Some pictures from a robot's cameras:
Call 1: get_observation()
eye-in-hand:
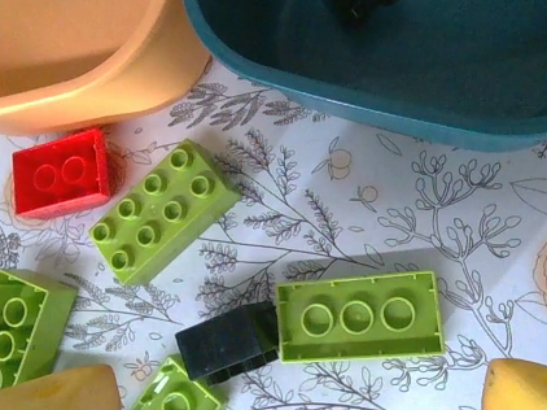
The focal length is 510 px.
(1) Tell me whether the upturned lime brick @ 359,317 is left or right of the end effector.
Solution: right
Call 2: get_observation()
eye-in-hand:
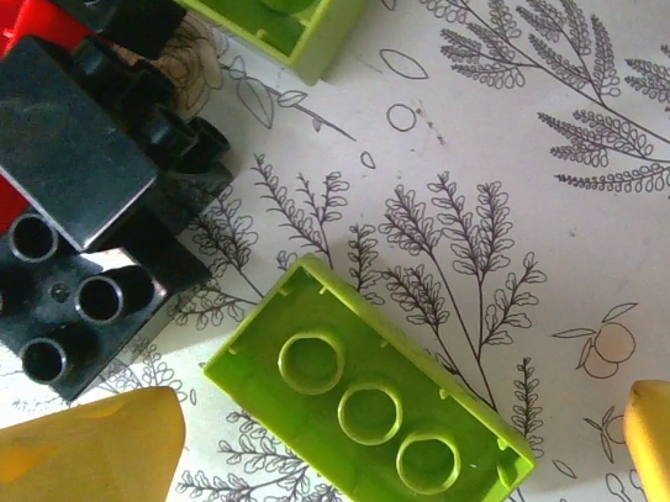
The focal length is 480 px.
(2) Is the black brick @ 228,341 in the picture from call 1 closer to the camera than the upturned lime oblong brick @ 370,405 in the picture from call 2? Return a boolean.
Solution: false
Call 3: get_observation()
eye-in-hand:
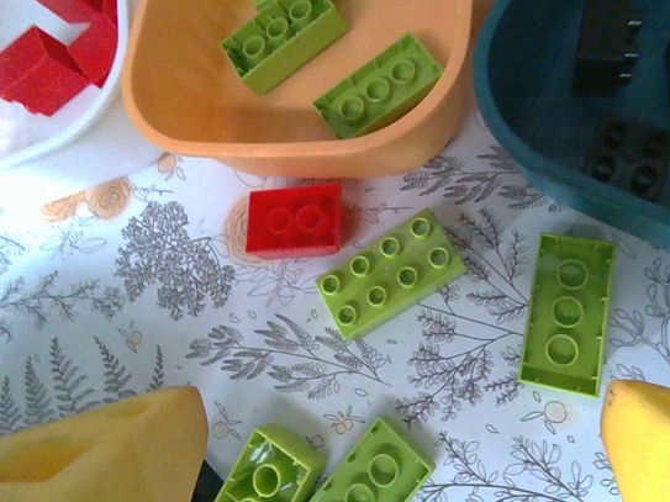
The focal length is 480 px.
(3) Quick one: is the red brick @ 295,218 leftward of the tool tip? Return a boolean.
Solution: true
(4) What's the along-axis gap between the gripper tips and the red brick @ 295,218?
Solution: ~14 centimetres
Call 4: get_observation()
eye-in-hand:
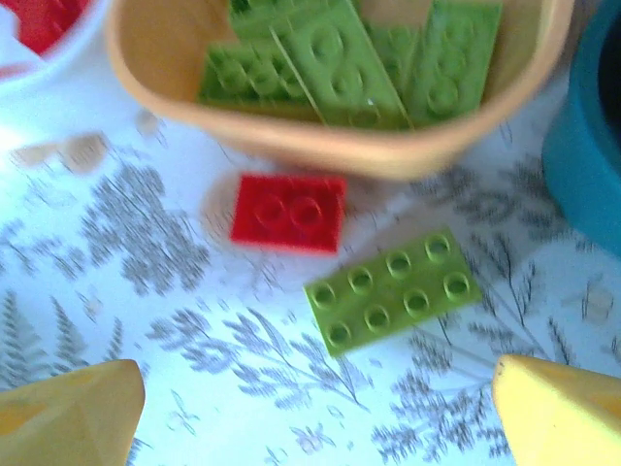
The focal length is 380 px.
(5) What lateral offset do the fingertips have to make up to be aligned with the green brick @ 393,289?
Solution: 3 centimetres to the right
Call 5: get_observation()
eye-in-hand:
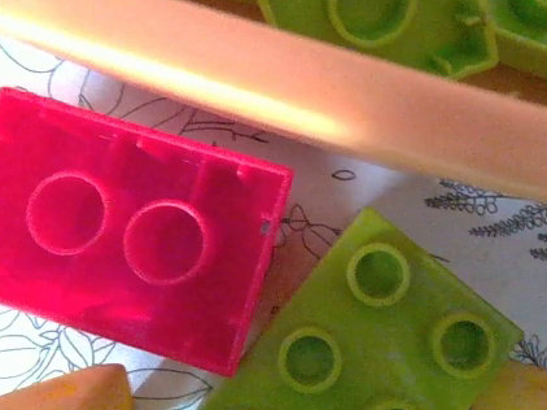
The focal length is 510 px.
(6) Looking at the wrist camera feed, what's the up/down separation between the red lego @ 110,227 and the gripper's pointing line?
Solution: 3 centimetres up
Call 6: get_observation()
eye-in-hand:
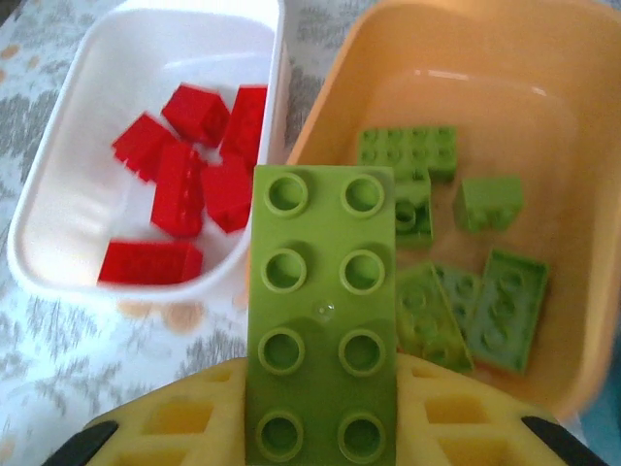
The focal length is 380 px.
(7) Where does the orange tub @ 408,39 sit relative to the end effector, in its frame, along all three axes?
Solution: 7 centimetres to the right / 8 centimetres up / 23 centimetres forward
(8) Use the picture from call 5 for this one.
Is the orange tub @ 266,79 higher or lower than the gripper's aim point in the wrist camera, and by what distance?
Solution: 6 centimetres up
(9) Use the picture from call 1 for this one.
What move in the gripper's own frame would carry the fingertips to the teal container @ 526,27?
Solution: 10 centimetres to the right / 5 centimetres up / 15 centimetres forward
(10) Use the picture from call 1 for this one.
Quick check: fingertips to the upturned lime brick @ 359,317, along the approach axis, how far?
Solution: ~9 centimetres
